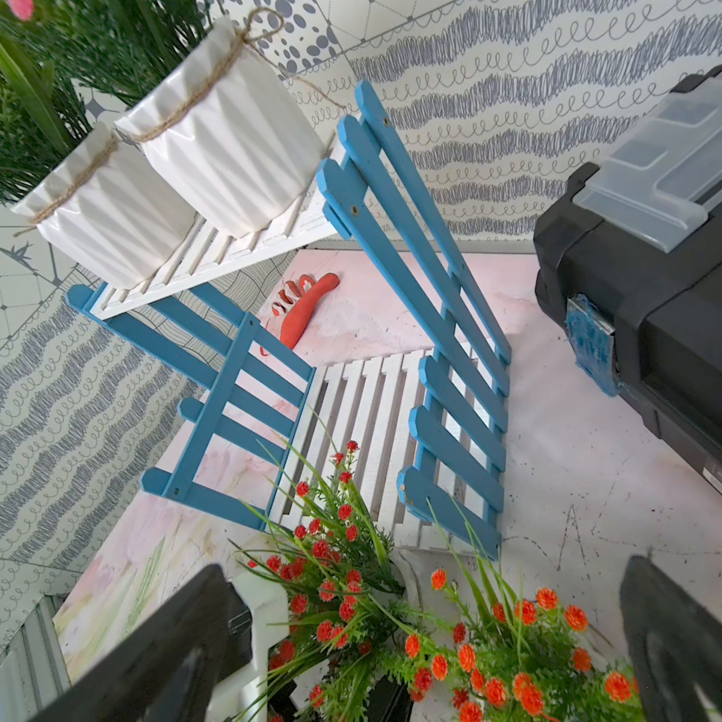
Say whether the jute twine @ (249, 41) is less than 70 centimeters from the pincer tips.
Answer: Yes
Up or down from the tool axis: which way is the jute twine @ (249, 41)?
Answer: Up
